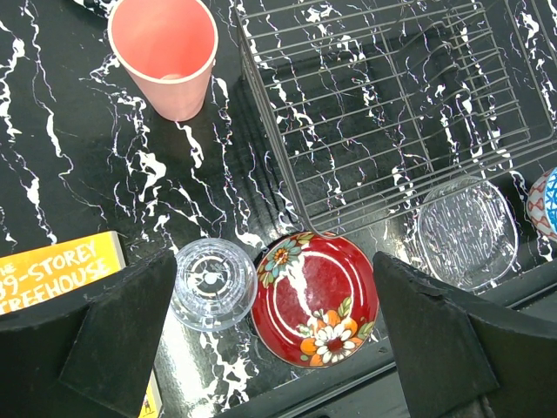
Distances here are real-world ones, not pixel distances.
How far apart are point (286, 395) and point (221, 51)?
42.7 centimetres

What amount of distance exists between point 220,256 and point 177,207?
7.5 cm

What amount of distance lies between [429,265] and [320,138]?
0.222m

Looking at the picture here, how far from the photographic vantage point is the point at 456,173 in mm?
468

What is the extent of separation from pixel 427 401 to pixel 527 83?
594 mm

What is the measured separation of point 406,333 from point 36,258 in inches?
14.26

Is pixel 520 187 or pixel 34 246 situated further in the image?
pixel 520 187

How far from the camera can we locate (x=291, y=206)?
41.9 centimetres

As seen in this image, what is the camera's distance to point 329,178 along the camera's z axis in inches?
17.06

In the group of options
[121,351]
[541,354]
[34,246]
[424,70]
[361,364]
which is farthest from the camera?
[424,70]

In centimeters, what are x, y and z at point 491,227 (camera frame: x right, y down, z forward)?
(29.9, 2.2, 47.6)

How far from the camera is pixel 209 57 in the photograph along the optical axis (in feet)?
1.008

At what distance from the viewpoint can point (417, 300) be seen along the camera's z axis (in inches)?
4.07

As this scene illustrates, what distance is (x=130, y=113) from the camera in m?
0.391

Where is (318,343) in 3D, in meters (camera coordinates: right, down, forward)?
(0.045, 0.156, 0.401)

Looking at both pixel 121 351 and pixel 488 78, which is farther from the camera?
pixel 488 78

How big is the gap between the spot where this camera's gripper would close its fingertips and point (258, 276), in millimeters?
244

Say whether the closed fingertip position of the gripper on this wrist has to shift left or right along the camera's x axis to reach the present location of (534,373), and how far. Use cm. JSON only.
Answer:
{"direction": "right", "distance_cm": 4.5}

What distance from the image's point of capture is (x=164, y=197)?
0.390 meters

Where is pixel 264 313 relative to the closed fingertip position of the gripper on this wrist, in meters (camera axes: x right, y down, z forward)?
(-0.016, 0.097, 0.237)

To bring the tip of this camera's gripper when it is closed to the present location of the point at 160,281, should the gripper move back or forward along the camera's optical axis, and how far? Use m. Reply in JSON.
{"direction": "back", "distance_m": 0.021}

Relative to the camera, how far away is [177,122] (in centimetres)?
40.1

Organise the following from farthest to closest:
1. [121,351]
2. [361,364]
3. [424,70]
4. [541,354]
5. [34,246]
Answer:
[424,70], [361,364], [34,246], [121,351], [541,354]

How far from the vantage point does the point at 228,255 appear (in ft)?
1.258

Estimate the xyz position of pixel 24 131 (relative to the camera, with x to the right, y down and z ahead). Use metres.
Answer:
(-0.278, -0.088, 0.366)

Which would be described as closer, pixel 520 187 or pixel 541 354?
pixel 541 354

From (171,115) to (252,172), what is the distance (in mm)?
112
